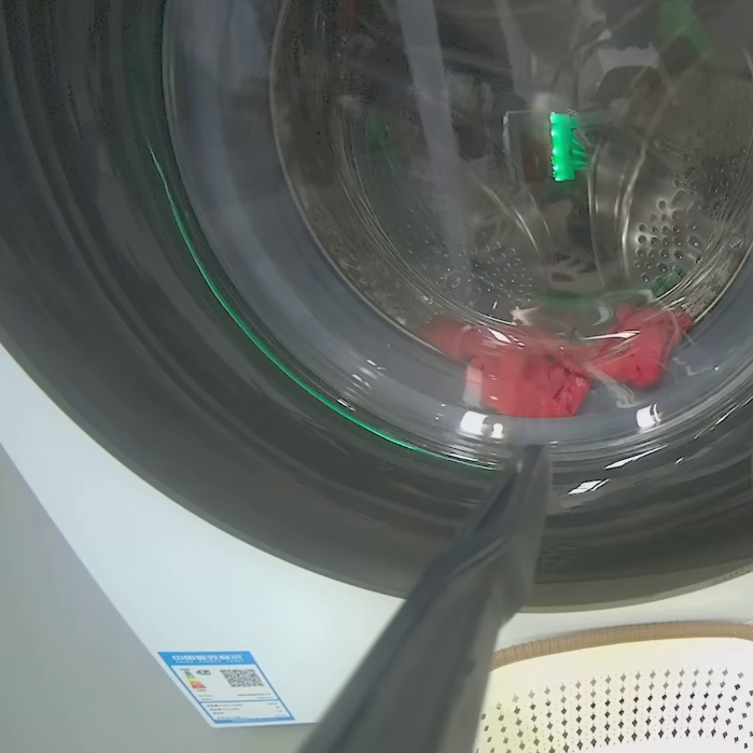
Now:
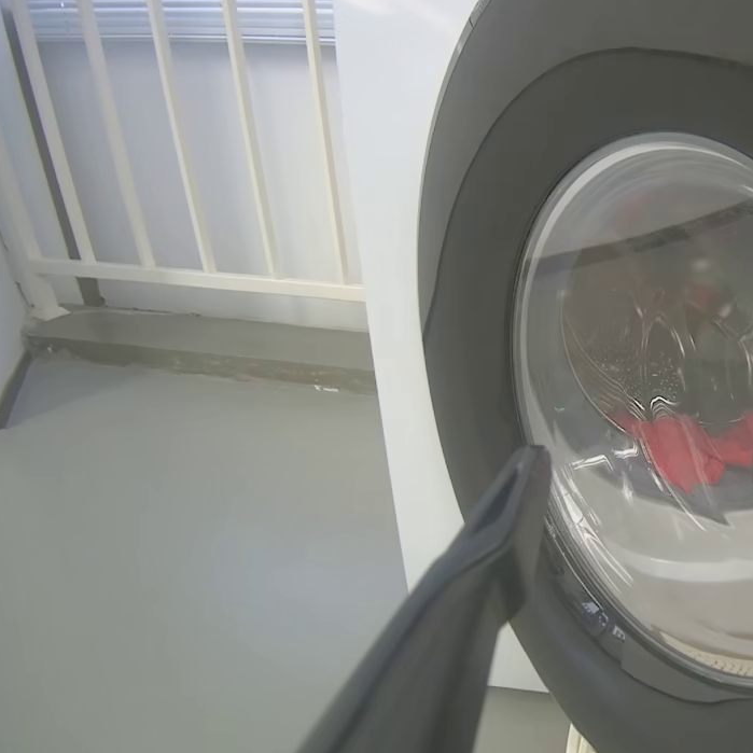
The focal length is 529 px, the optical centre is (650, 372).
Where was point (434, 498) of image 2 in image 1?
[101, 499]
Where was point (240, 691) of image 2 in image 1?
out of view
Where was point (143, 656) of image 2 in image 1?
out of view
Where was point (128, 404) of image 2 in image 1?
out of view
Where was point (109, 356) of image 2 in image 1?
out of view
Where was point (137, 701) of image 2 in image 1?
out of view
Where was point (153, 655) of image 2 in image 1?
out of view
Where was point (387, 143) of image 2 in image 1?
out of view
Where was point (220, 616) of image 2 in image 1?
out of view
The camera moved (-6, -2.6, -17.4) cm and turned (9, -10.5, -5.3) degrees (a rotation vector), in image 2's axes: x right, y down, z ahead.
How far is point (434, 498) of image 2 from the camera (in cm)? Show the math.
Same point in image 1: (101, 499)
Lens distortion: too large to triangulate
Depth by eye ≈ 49.9 cm
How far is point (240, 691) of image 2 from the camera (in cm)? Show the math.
Same point in image 1: out of view, so can't triangulate
Depth by eye ≈ 59.6 cm
